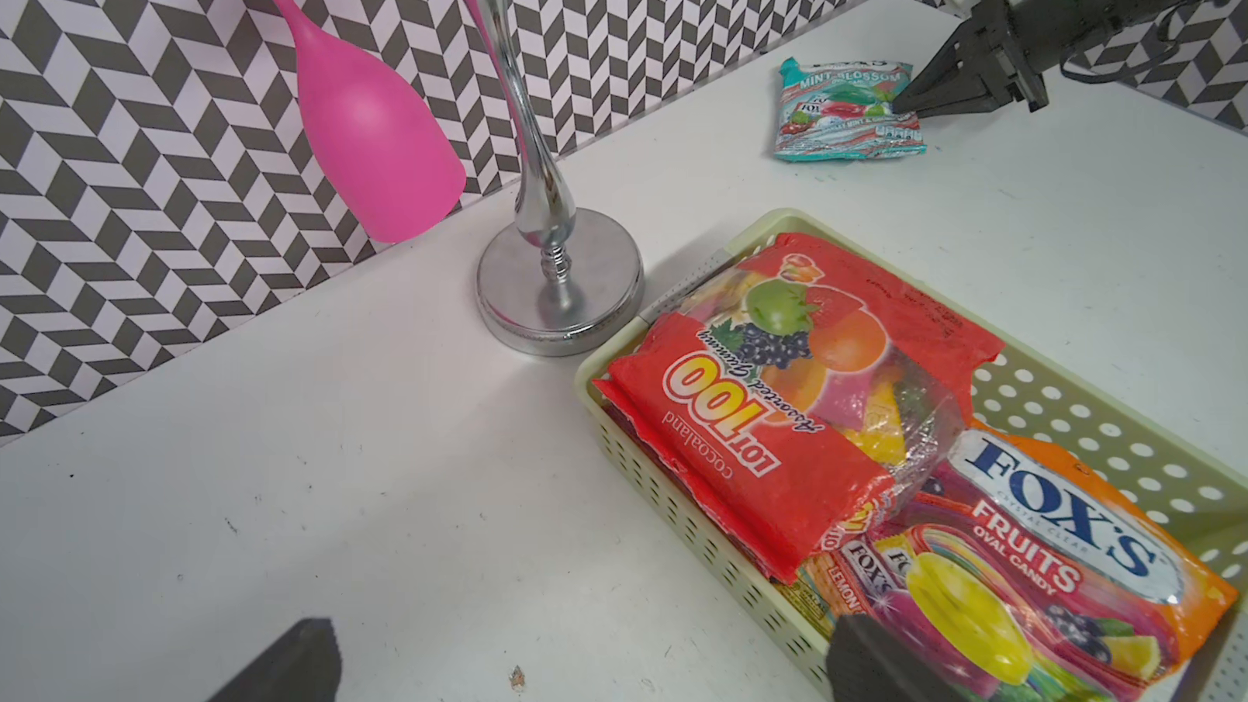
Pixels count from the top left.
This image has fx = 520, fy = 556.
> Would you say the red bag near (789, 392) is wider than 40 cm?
Nope.
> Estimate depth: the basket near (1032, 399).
305 mm.
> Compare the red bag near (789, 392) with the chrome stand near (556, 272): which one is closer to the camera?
The red bag.
